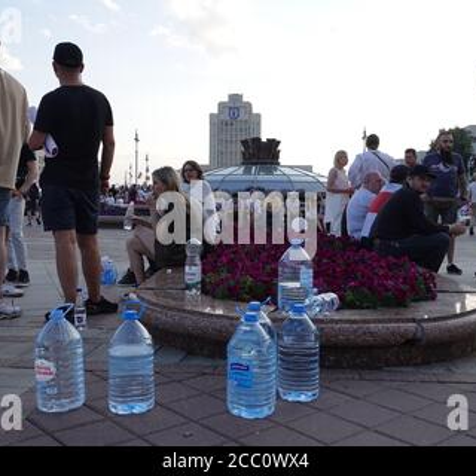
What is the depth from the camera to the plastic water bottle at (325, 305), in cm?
404.9
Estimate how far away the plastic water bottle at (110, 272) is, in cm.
755.5
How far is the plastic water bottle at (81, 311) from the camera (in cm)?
481.2
